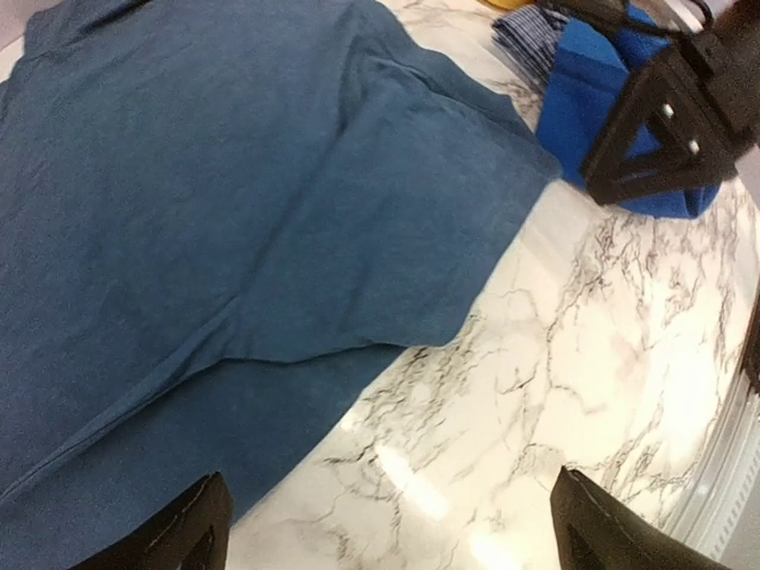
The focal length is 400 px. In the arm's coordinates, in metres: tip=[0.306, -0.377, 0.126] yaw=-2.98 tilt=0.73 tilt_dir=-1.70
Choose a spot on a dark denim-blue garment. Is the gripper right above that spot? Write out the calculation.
Dark denim-blue garment: at (263, 196)
Spot straight below the gripper: (338, 449)
Gap right in the image ≈ -0.047 m
Gap up in the image ≈ 0.142 m
Image right, in the arm's axes = (cos(yaw), sin(yaw)) = (cos(-2.98), sin(-2.98)) = (-0.987, -0.161)
Image up, in the arm's axes = (-sin(yaw), cos(yaw)) = (0.161, -0.987)
Move = gap right · image right + gap up · image up = -0.047 · (-0.987, -0.161) + 0.142 · (0.161, -0.987) = (0.069, -0.133) m
Target = tip + move = (0.306, -0.377) + (0.069, -0.133) = (0.375, -0.510) m
Length of the move = √(0.069² + (-0.133)²) = 0.150 m
Lined up (within 0.02 m)? 0.150 ≥ 0.02, so no
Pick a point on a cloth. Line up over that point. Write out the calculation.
Cloth: at (591, 65)
Spot straight below the gripper: (338, 449)
Gap right in the image ≈ 0.184 m
Gap up in the image ≈ 0.265 m
Image right, in the arm's axes = (cos(yaw), sin(yaw)) = (cos(-2.98), sin(-2.98)) = (-0.987, -0.161)
Image up, in the arm's axes = (-sin(yaw), cos(yaw)) = (0.161, -0.987)
Move = gap right · image right + gap up · image up = 0.184 · (-0.987, -0.161) + 0.265 · (0.161, -0.987) = (-0.139, -0.291) m
Target = tip + move = (0.306, -0.377) + (-0.139, -0.291) = (0.167, -0.668) m
Length of the move = √((-0.139)² + (-0.291)²) = 0.322 m
Already lined up (within 0.02 m)? 0.322 ≥ 0.02, so no
